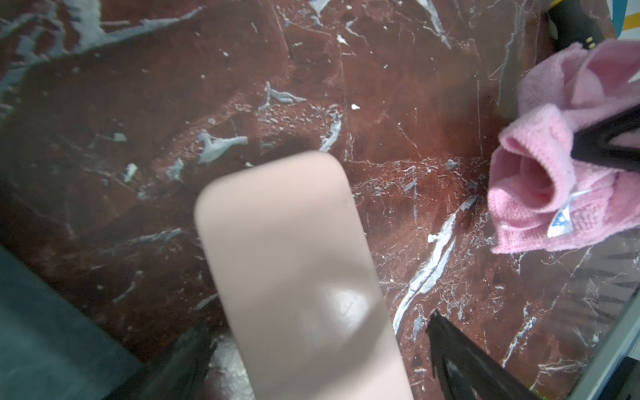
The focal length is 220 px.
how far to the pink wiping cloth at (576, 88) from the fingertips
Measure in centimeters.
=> 20.2
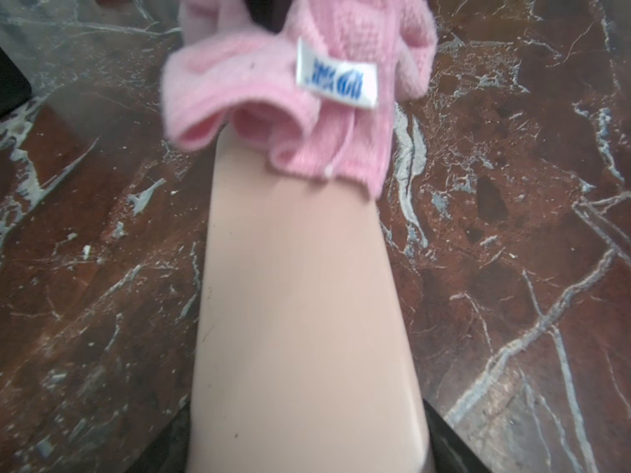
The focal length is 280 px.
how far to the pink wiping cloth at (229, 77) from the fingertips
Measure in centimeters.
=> 10.2
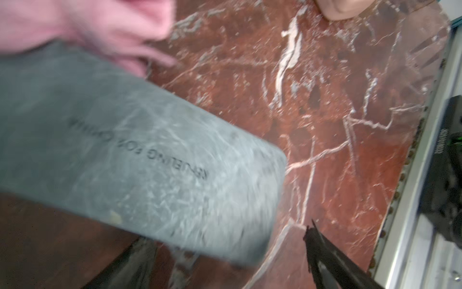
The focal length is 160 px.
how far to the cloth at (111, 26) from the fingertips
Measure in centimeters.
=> 11.9
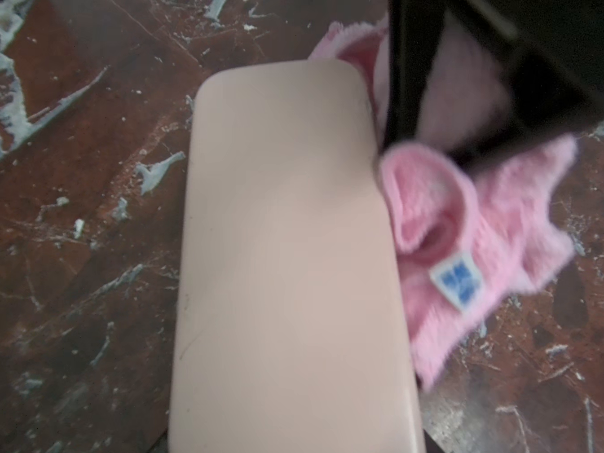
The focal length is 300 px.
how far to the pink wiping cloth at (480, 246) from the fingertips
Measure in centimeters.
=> 8.3
